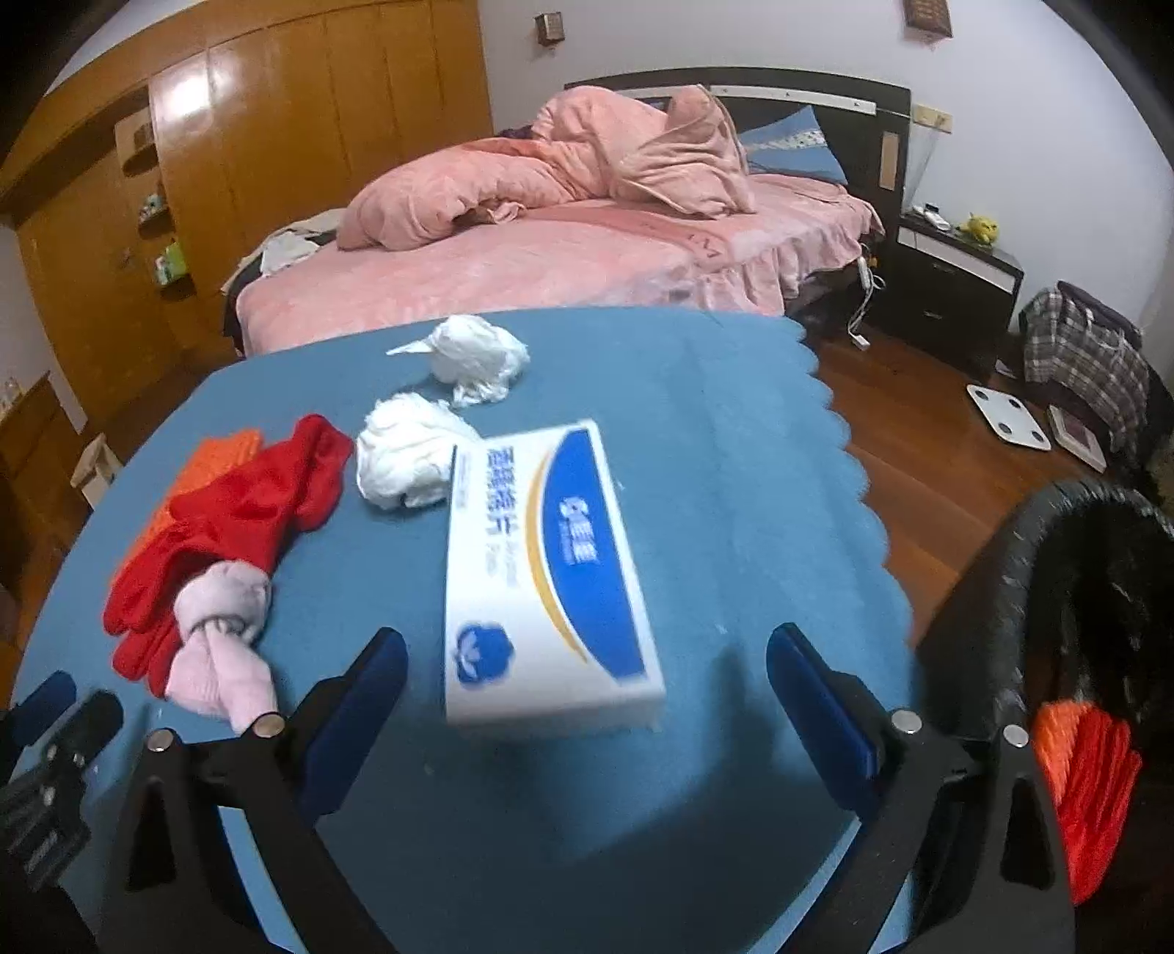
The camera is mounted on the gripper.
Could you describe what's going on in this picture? A gripper with dark jaws is reaching over a table covered in blue cloth, where a white and blue box sits beside crumpled white items and some red, orange and pink knitted or fabric pieces. Behind it is a bedroom with a pink-covered bed, a dark nightstand and wooden cupboards along the wall.
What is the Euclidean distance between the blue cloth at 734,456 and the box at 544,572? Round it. approx. 12 centimeters
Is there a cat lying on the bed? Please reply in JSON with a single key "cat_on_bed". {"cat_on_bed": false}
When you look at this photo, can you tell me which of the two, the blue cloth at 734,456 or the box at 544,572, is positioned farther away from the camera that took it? the blue cloth
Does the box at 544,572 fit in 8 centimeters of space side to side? yes
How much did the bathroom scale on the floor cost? The photo doesn't show what the scale cost, so I can't tell.
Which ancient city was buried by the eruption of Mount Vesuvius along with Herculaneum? Pompeii
